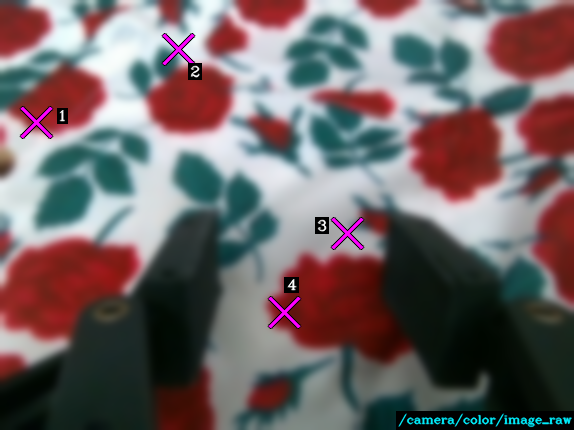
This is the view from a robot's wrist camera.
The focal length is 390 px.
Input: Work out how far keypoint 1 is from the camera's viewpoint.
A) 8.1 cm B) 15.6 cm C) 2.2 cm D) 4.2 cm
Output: B
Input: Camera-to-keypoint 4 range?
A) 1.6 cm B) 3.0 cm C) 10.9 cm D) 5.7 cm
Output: C
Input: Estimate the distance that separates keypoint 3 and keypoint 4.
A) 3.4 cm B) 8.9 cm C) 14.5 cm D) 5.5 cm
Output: A
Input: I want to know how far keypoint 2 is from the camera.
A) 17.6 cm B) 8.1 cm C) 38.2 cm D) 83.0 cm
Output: A
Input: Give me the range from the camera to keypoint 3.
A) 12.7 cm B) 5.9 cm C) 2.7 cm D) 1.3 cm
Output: A
